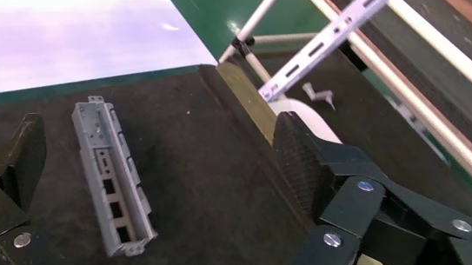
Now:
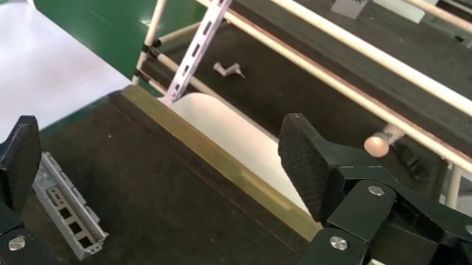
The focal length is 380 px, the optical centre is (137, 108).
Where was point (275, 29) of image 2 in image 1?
[404, 62]
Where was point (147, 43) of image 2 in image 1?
[240, 37]
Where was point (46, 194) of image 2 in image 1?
[93, 154]
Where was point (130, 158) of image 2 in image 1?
[207, 148]
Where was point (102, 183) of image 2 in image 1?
[164, 166]
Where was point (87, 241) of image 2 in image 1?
[125, 233]
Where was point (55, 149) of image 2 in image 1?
[120, 104]
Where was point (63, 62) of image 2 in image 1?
[151, 21]
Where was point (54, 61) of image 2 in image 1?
[142, 17]
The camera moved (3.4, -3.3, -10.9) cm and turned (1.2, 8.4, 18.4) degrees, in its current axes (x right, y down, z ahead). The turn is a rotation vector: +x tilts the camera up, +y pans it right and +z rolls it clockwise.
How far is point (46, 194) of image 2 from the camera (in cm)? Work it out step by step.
In image 1: (93, 154)
Lens distortion: small
With the camera's turn undone = (93, 154) rotated by (-1.2, -8.4, -18.4) degrees = (55, 184)
Disparity in y = 184 − 194 = -10 px
Pixels from centre = 184 − 108 = 76 px
Depth = (focal length × move down − pixels from centre × move ahead) / disparity = (380 × (-3.3) − 76 × (-10.9)) / (-10) = (-1254 − (-828.4)) / (-10) = -425.6 / (-10) = 42.6 cm
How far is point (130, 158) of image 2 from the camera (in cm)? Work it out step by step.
In image 1: (207, 148)
Lens distortion: small
With the camera's turn undone = (207, 148) rotated by (-1.2, -8.4, -18.4) degrees = (162, 140)
Disparity in x = 162 − 130 = 32 px
Pixels from centre = 162 − 137 = 25 px
Depth = (focal length × move right − pixels from centre × move ahead) / disparity = (380 × 3.4 − 25 × (-10.9)) / 32 = (1292 − (-272.5)) / 32 = 1564.5 / 32 = 48.9 cm
